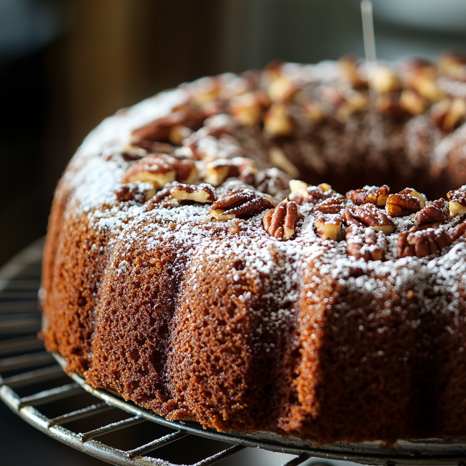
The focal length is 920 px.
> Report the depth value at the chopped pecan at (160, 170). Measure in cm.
35.3 centimeters.
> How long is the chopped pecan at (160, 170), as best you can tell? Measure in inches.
1.1 inches.
